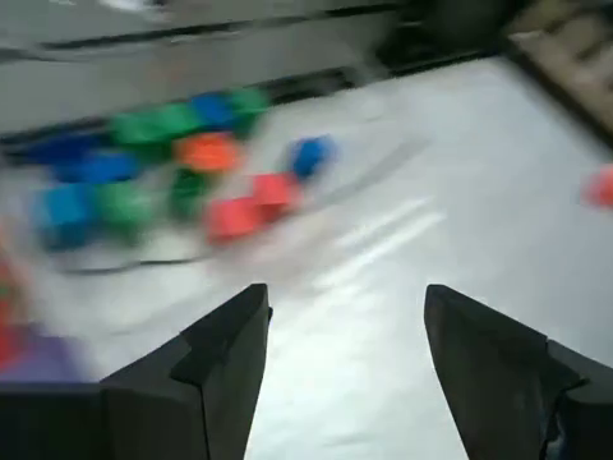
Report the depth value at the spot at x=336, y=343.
29.9 centimeters.

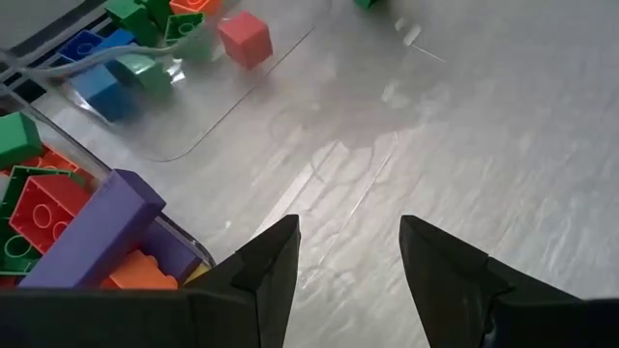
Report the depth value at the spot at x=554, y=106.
29.0 centimeters.

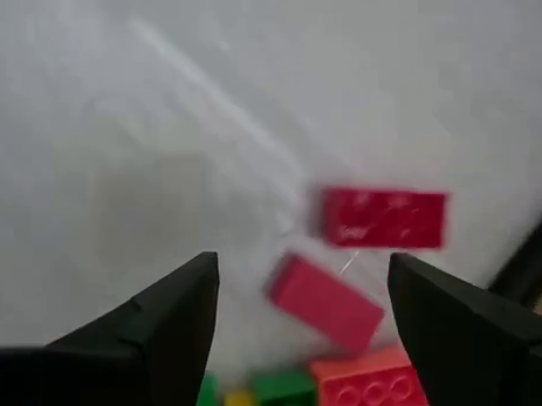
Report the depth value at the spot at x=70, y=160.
18.5 centimeters.

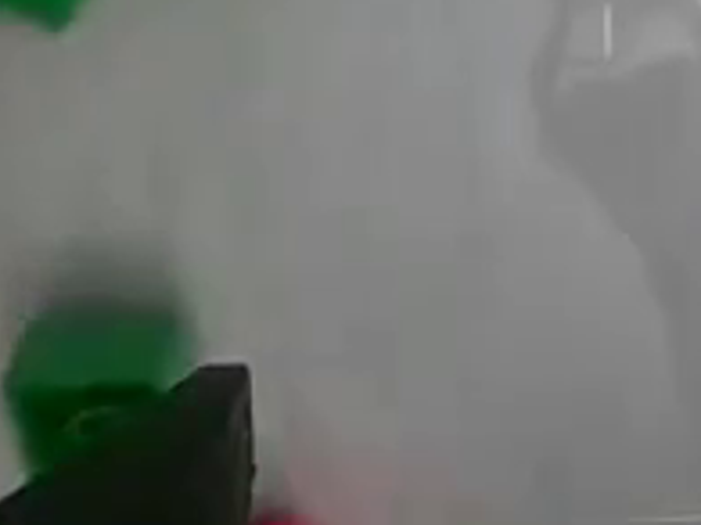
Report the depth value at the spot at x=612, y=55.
19.9 centimeters.

